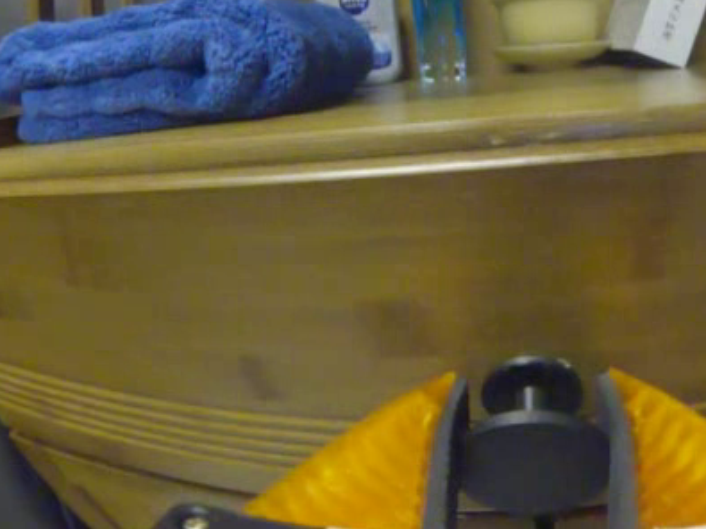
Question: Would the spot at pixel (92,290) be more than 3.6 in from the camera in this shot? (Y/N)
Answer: Y

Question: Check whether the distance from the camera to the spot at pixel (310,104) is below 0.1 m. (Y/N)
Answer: N

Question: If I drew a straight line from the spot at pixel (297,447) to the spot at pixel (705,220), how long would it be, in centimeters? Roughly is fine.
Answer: 15 cm

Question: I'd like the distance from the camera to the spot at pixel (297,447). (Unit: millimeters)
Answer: 186 mm

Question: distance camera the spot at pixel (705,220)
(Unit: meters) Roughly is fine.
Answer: 0.13 m

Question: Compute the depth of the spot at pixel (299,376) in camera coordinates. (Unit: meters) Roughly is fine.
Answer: 0.18 m

